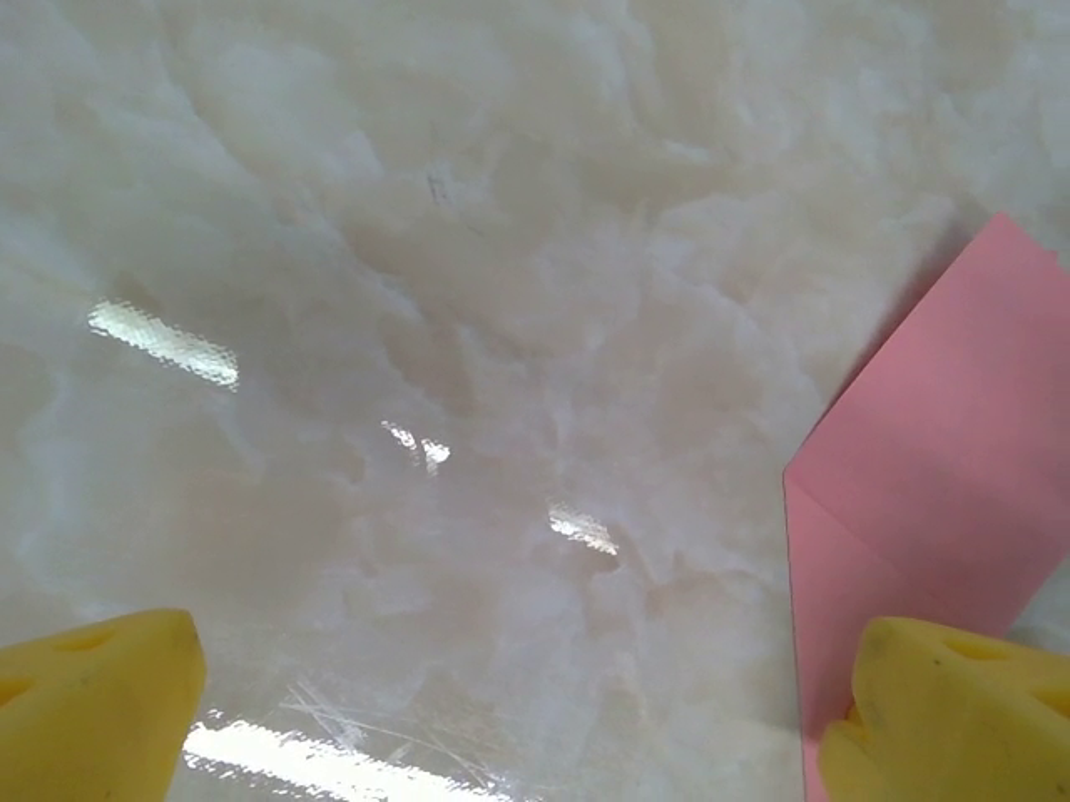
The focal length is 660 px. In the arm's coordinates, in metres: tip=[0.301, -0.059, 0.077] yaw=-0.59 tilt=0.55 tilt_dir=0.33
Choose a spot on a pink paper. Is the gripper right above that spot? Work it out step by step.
Pink paper: at (927, 492)
Spot straight below the gripper: (431, 542)
Error right in the picture ≈ 0.152 m
Error up in the picture ≈ 0.005 m
Picture right, in the arm's axes = (cos(yaw), sin(yaw)) = (cos(-0.59), sin(-0.59)) = (0.831, -0.556)
Picture up, in the arm's axes = (-sin(yaw), cos(yaw)) = (0.556, 0.831)
Move = error right × picture right + error up × picture up = 0.152 × (0.831, -0.556) + 0.005 × (0.556, 0.831) = (0.129, -0.080) m
Goal = tip + move = (0.301, -0.059) + (0.129, -0.080) = (0.430, -0.139) m
Distance to move = √(0.129² + (-0.080)²) = 0.152 m
Lined up (within 0.02 m)? 0.152 ≥ 0.02, so no
